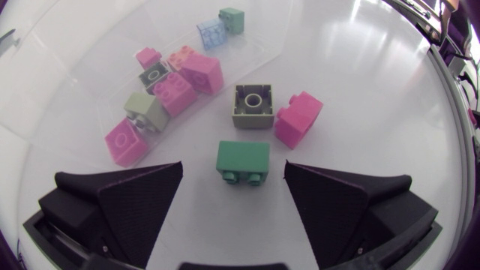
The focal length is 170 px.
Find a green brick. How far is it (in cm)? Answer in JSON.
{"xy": [244, 160], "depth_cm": 9.8}
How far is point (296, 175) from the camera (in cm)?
8.7
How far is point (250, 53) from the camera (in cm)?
19.2
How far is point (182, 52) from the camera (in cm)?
17.1
